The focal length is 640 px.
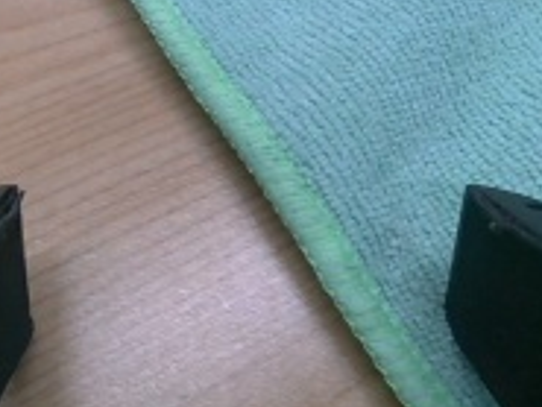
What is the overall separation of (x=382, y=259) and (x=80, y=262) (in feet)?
0.165

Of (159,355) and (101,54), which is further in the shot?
(101,54)

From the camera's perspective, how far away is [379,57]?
0.380ft

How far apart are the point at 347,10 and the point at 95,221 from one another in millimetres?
61

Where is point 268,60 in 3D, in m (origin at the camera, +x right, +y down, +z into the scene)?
(-0.001, -0.025, 0.114)

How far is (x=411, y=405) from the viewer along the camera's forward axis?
0.316 ft

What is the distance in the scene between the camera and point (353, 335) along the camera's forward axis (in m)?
0.105

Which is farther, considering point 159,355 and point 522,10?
point 522,10

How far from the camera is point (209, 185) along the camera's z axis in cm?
11.6

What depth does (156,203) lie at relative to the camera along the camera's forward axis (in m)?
0.113

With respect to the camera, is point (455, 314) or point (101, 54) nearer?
point (455, 314)

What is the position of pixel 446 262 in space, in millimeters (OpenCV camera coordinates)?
(26, 9, 100)

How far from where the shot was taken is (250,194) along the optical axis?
0.116 m

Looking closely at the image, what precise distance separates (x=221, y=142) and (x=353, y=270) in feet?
0.121

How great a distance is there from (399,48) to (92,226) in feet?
0.207

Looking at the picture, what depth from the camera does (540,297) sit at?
0.079m

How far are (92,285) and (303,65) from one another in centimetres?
5.3

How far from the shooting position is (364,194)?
0.336 ft

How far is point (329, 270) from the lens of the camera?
107 millimetres

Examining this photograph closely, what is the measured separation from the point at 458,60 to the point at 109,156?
65 millimetres

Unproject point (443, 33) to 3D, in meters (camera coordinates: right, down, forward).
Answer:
(0.031, -0.031, 0.122)
